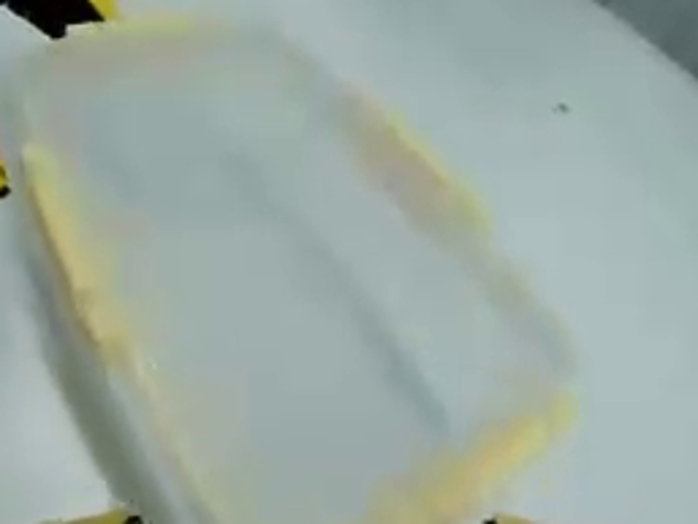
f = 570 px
- 20cm — is pixel <362, 511> closer than that to the camera?
- yes
- In three-dimensional space, how far apart are pixel <237, 118> and pixel <490, 213> (centimetres)?
- 13.9cm
- Tell me which of pixel <612, 63> and pixel <226, 120> is more distant from the lens.
- pixel <612, 63>
- What depth would a depth sensor at the camera report for pixel <406, 319> (centimetres)?
- 22.6cm
- Distance from pixel <226, 120> to pixel <406, 319> (centimetres)?
- 13.2cm
- Quick sanity check: pixel <237, 118> more than 19cm out from the camera?
- yes
- What's the range from the camera to pixel <490, 213> (centimetres)?
- 29.7cm
